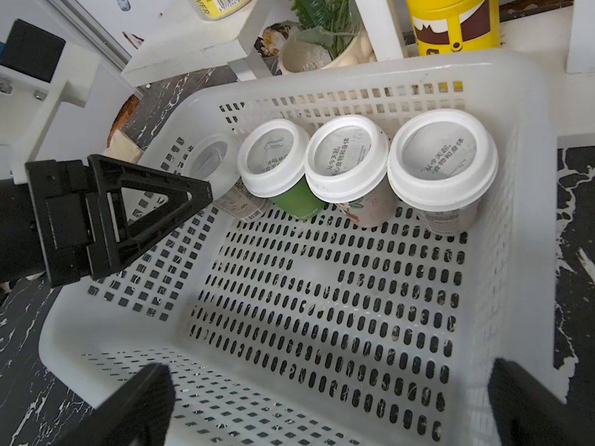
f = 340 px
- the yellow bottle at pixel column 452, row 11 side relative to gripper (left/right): right
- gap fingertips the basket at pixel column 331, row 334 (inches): 7.5
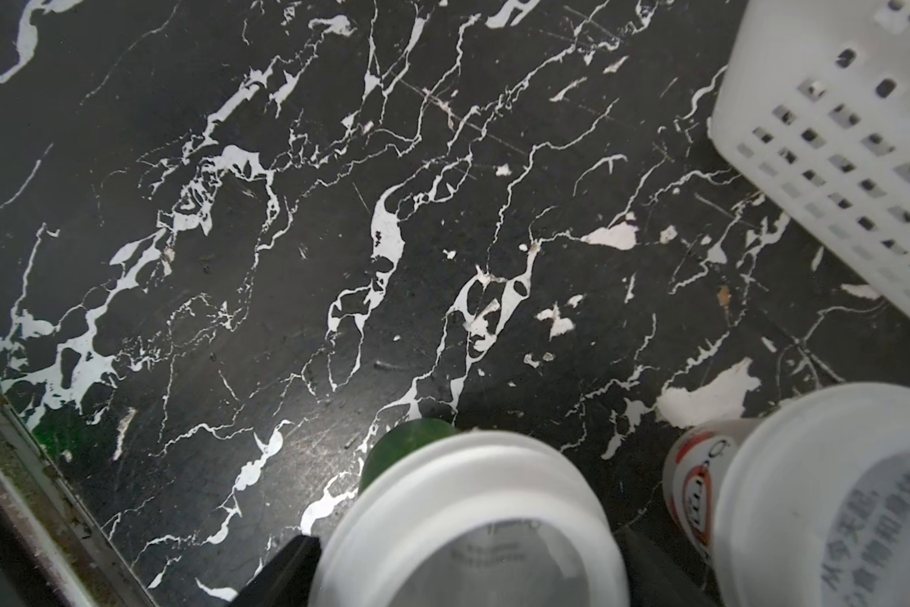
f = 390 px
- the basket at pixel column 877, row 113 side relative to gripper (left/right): right
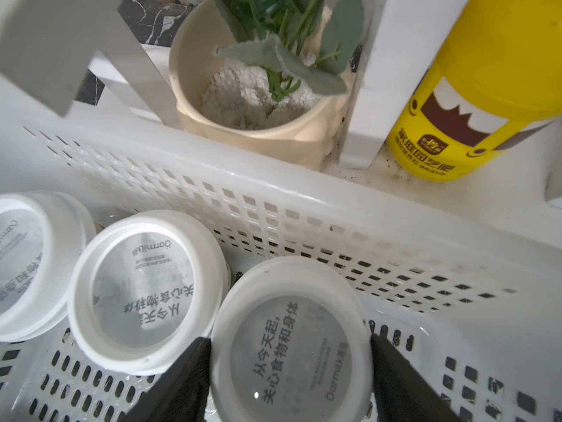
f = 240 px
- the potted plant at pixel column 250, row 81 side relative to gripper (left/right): left
